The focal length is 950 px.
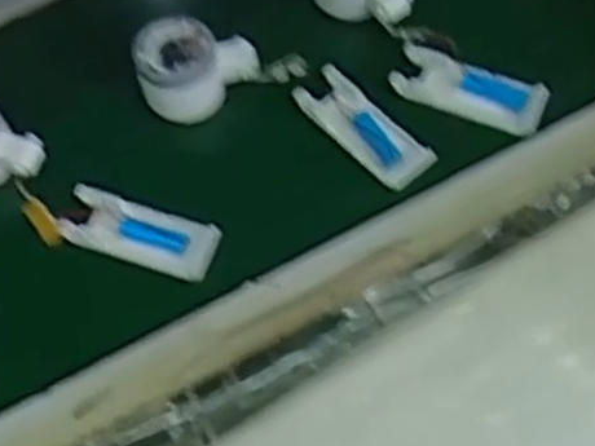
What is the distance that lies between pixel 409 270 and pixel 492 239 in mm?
62

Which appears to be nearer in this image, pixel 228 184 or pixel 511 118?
pixel 511 118

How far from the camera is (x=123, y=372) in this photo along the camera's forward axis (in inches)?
24.17

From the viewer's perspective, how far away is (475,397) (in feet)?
1.970

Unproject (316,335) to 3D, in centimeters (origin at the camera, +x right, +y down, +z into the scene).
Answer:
(1.2, 7.3, 61.9)

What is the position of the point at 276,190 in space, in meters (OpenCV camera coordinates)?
(-0.017, -0.025, 0.733)

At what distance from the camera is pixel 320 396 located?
0.605 meters

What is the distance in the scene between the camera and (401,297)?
2.031 feet

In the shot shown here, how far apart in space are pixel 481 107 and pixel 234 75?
0.180 m

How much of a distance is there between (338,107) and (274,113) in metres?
0.051

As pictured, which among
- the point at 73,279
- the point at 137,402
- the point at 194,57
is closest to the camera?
the point at 137,402

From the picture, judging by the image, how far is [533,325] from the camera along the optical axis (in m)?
0.628

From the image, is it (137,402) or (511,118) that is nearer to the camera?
(137,402)

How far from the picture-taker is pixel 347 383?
0.607 m

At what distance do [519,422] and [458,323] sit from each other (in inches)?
2.90

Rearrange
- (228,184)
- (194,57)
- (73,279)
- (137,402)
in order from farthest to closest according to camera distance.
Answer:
(73,279) > (228,184) > (194,57) > (137,402)

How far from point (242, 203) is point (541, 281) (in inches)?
9.45

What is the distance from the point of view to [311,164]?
708mm

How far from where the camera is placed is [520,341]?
2.043 feet

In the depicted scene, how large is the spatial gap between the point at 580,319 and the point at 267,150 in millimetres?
258

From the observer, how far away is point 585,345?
2.046 feet

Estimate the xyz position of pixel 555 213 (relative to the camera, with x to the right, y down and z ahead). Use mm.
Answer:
(174, -6, 652)

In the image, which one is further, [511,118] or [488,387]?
[511,118]
